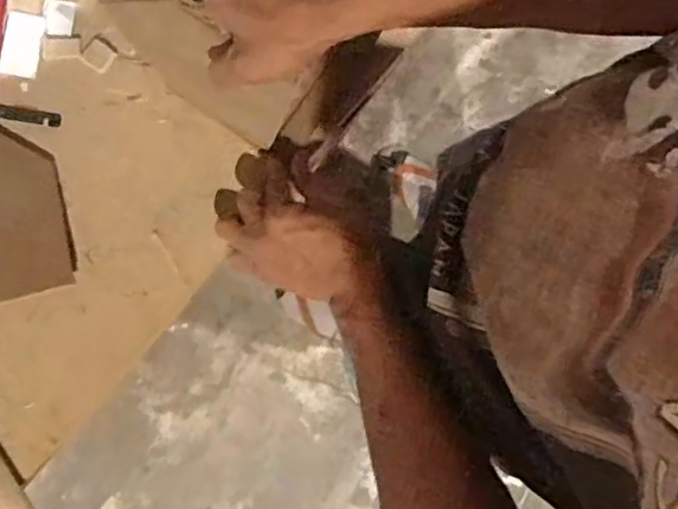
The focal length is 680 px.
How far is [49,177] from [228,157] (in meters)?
0.153

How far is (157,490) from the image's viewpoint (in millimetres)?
1251

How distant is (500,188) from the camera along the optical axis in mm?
408

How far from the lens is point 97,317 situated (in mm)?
531

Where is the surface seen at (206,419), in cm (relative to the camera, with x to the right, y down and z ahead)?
(-25.0, 30.2, 128.0)

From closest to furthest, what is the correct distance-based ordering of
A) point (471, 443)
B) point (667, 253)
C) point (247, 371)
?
point (667, 253) → point (471, 443) → point (247, 371)

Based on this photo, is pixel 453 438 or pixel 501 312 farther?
pixel 453 438

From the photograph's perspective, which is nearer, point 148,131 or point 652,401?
point 652,401

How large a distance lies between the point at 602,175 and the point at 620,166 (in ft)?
0.034

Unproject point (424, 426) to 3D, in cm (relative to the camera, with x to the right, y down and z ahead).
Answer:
(4.9, 10.4, 45.0)

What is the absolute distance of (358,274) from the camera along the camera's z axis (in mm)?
502

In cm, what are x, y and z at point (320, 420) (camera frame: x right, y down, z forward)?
(-4.1, 29.4, 127.9)

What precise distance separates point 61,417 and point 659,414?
0.433m

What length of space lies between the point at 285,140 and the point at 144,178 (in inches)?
4.93

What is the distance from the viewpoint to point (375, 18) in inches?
15.54

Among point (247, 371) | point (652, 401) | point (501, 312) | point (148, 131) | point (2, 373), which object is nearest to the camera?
point (652, 401)

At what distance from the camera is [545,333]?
0.328 metres

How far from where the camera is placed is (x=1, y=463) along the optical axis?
0.504 meters

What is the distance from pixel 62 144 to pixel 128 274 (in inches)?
4.98

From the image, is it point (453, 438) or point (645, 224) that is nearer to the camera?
point (645, 224)

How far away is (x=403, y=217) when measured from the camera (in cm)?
130.7

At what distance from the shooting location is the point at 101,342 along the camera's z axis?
1.739ft

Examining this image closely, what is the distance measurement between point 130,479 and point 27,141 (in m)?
0.868
